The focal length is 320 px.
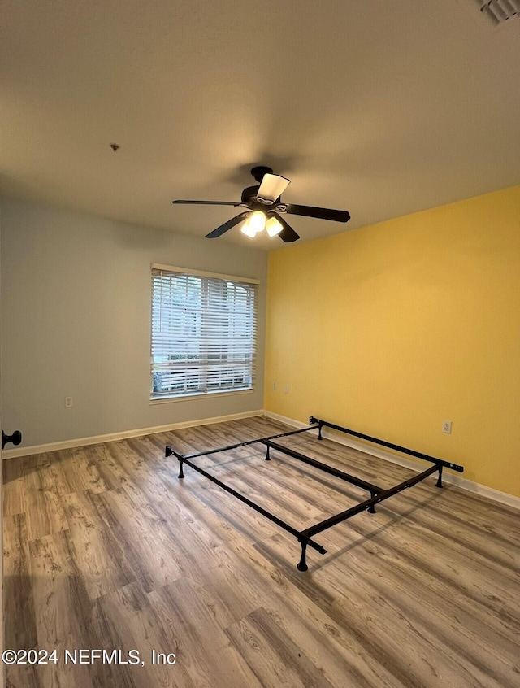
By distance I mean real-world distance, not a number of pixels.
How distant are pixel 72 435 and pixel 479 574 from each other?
3638 millimetres

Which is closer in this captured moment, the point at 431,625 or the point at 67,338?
the point at 431,625

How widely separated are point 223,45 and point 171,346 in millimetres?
3157

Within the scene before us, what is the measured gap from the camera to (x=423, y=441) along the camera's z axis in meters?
3.11

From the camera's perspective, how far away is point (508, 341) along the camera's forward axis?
258cm

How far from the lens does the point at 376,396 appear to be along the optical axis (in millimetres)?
3490

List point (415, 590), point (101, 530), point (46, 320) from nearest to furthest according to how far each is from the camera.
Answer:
point (415, 590), point (101, 530), point (46, 320)

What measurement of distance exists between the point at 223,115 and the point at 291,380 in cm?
334

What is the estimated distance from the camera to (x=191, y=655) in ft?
4.28

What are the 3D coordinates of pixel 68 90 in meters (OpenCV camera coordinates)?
(-0.97, -1.28, 1.62)

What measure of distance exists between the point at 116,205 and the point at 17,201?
0.91m

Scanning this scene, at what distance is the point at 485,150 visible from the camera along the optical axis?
6.63 feet

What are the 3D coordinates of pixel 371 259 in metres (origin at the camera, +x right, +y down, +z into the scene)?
(1.23, -0.94, 3.53)

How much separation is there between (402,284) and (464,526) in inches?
84.5

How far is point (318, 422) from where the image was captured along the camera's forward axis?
3.91 m

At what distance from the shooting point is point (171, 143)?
2059 millimetres

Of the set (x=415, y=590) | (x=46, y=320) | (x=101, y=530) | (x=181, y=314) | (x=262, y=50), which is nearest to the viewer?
(x=262, y=50)

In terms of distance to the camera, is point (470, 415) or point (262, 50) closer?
point (262, 50)

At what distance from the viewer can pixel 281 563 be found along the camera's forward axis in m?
1.83

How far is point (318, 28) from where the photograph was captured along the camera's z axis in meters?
1.25

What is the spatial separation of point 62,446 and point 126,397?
2.59 ft

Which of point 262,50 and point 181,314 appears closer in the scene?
point 262,50

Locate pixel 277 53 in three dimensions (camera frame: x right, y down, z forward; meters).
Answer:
(0.07, -1.24, 1.37)
